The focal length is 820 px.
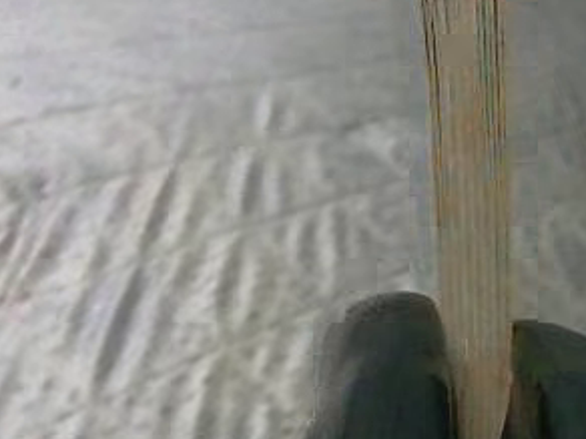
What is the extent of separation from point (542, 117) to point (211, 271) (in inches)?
19.31

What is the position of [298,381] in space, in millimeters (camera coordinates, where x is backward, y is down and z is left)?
(-535, 107, -5)

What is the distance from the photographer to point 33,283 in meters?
0.563

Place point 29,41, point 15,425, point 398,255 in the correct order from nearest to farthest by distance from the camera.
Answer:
point 15,425 → point 398,255 → point 29,41

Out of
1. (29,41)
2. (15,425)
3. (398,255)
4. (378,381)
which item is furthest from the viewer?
(29,41)

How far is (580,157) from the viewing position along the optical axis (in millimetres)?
860

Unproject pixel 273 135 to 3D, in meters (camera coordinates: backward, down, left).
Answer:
(-0.764, -0.076, 0.014)

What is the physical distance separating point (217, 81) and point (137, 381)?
38.4 centimetres

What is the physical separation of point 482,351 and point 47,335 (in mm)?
481

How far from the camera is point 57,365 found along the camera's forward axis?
1.676 feet

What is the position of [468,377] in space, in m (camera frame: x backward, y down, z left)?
(-0.082, 0.016, -0.018)

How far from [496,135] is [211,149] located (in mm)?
649

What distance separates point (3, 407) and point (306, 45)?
0.560 metres

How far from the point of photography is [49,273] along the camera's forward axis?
22.54 inches

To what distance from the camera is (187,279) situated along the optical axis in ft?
1.946

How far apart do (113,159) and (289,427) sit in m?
0.290

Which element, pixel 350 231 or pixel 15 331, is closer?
pixel 15 331

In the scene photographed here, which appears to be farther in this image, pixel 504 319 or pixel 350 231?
pixel 350 231

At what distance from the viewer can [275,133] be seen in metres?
0.768

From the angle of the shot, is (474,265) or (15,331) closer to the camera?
(474,265)

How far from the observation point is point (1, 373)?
0.500 metres

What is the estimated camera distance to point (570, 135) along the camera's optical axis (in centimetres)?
89.7

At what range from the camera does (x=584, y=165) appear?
85.1cm
